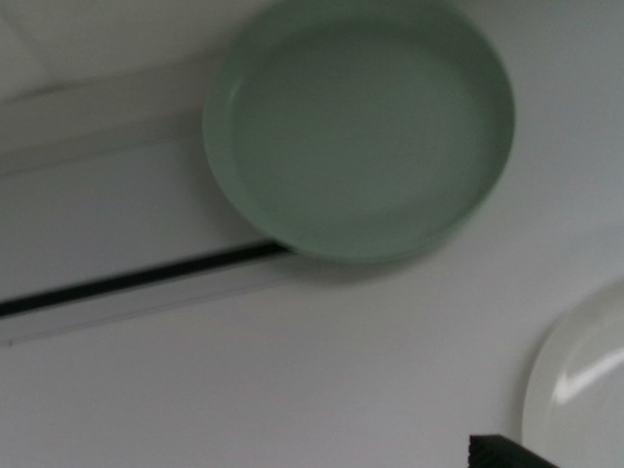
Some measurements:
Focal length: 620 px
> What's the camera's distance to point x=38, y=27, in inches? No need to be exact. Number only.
15
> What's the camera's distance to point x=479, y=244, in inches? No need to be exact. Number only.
15
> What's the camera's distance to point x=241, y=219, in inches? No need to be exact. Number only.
17
